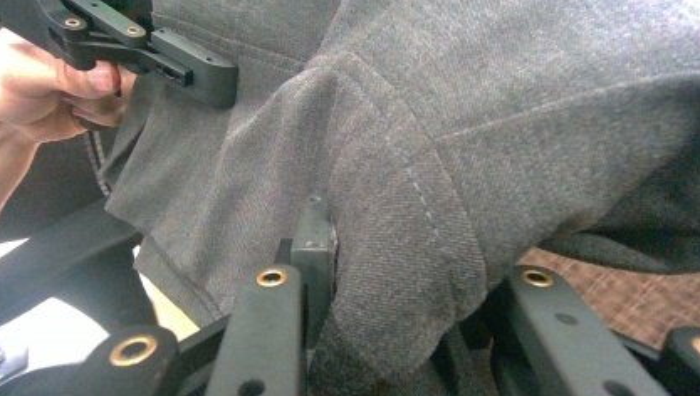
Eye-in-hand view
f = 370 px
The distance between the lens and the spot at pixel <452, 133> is 68mm.
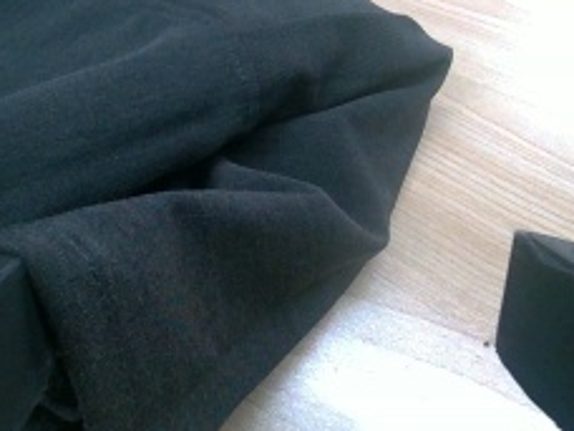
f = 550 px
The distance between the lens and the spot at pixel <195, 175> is 167mm.
